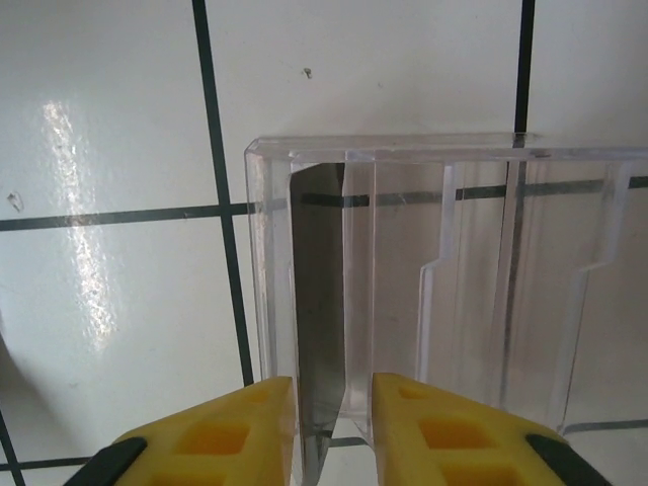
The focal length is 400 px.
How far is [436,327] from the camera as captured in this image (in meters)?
0.150

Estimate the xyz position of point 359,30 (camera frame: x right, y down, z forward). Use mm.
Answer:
(11, -66, 122)

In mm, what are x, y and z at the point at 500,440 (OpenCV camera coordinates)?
(27, 30, 61)

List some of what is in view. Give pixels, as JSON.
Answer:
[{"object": "dark card", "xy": [316, 294]}, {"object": "clear tray", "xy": [405, 150]}]

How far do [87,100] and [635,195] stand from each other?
18.6 centimetres

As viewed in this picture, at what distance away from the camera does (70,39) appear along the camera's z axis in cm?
12.1

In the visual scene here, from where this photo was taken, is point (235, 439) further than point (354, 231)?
No

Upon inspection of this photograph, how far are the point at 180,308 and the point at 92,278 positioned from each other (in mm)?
33

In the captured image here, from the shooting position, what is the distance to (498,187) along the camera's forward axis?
0.446 feet

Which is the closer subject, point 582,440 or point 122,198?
point 122,198

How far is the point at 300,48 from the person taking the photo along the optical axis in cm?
12.3

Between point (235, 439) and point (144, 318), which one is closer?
point (235, 439)

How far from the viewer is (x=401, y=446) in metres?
0.061

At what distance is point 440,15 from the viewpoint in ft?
0.398

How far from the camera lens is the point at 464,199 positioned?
137mm

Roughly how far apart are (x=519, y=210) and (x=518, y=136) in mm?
25

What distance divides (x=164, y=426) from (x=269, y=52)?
0.107 m

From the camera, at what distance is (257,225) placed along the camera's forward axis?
0.453 ft
